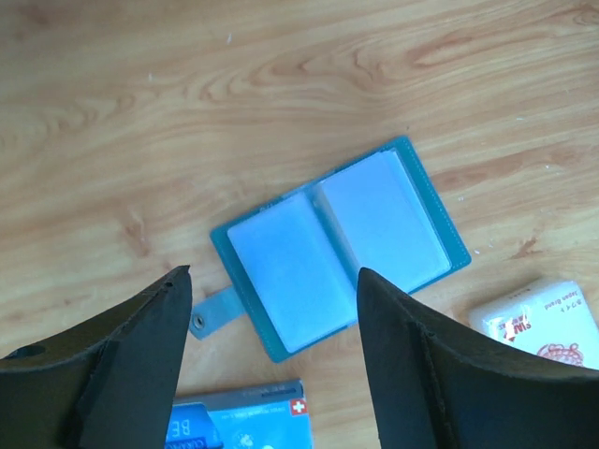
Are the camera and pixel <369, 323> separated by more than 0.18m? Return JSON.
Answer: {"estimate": false}
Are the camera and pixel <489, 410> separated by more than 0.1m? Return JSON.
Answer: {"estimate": false}
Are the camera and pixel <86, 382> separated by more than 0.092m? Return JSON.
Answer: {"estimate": false}
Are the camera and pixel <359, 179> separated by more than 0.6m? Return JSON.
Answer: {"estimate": false}
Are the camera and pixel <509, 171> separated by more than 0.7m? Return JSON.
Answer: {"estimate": false}
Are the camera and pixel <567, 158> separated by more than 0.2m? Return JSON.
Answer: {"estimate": true}
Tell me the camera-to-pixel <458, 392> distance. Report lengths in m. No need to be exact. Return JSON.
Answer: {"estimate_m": 0.07}
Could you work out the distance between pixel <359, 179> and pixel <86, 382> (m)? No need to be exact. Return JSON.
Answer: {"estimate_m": 0.24}
